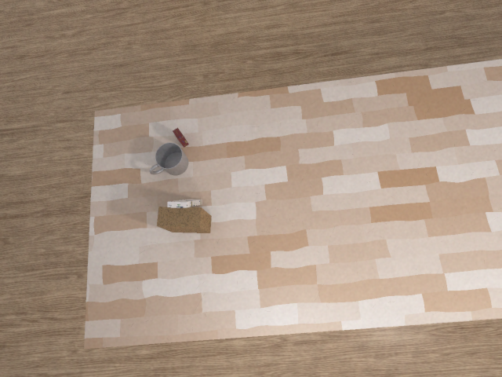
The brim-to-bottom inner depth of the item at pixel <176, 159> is 6.7 centimetres.
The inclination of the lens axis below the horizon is 74 deg.
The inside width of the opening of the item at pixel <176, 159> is 7.6 centimetres.
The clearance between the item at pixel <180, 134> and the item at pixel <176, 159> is 1.6 centimetres.
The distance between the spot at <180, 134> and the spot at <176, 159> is 8.3 centimetres.
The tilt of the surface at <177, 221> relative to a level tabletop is 0 deg.
